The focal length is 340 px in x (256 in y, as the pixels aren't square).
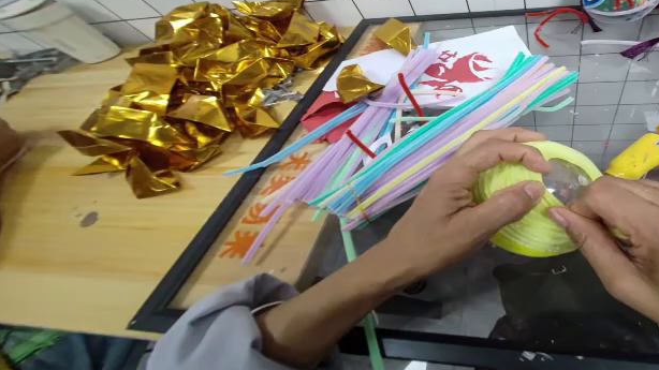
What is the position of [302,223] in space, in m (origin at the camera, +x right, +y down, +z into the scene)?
(-0.020, 0.047, 0.390)

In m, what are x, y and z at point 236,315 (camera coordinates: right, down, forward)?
(-0.046, 0.100, 0.280)

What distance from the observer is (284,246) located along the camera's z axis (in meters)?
0.388

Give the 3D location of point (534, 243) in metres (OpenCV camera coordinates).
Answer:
(0.119, 0.053, 0.194)

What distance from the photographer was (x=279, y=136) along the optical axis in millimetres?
472

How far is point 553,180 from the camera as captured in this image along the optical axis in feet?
0.596

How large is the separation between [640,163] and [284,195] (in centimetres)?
33.5

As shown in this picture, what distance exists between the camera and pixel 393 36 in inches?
18.11

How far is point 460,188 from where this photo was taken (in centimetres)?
19.6

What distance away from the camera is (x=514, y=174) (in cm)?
19.0

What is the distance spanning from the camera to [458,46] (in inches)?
17.03

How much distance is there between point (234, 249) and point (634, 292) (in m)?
0.346

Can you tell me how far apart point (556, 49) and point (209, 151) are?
571mm

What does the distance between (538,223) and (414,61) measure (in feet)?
1.126

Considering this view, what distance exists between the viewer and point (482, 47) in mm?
409

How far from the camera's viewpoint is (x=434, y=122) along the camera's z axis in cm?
32.3
